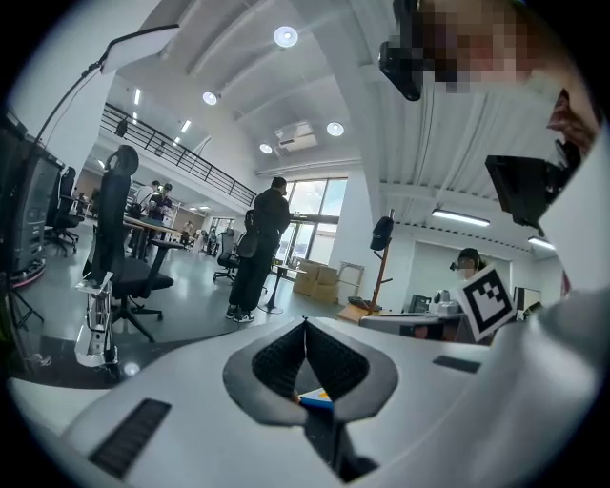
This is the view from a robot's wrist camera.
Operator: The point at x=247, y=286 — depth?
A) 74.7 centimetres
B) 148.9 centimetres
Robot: B
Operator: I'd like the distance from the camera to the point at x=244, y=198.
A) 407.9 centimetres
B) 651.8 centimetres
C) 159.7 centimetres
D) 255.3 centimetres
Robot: B
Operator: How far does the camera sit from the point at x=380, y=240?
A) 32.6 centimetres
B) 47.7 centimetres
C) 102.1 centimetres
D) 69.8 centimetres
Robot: C
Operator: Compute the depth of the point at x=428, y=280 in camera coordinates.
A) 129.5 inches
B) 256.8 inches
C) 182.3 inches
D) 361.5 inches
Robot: A
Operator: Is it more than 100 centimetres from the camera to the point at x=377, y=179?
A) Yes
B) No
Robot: A
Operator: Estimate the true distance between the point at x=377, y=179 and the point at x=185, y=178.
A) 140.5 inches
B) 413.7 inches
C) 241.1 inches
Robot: C
